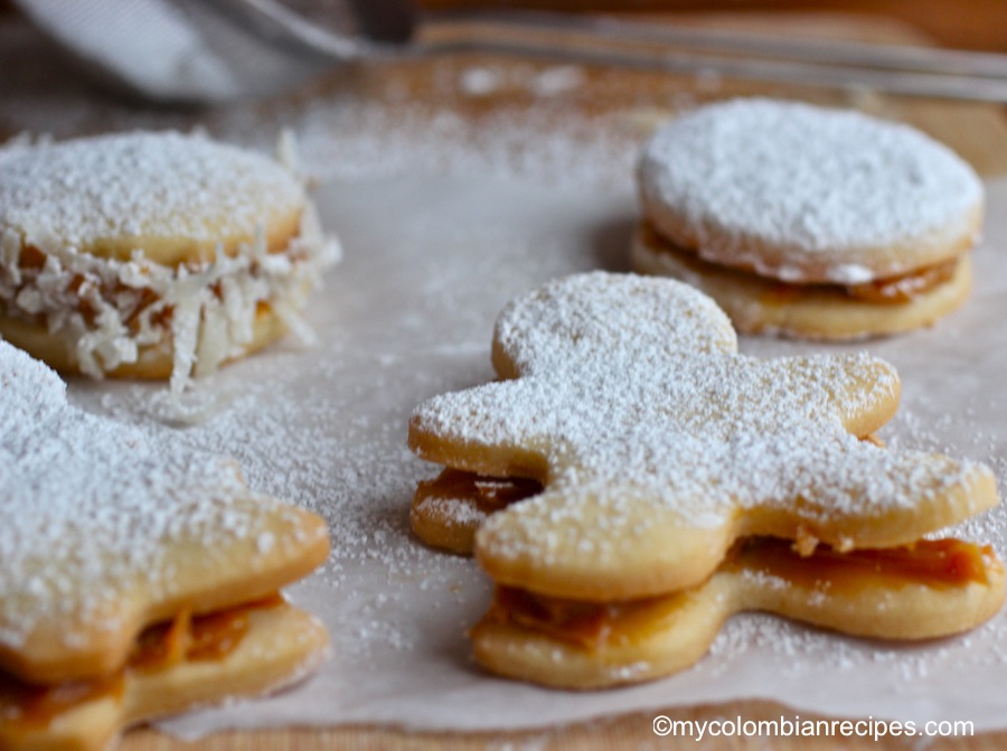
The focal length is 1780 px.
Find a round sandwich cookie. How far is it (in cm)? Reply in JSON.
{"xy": [807, 219], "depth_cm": 28.5}
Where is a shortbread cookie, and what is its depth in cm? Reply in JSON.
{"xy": [687, 465], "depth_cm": 21.8}
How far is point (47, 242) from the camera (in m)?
0.267
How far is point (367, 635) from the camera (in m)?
0.218
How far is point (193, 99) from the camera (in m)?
0.382
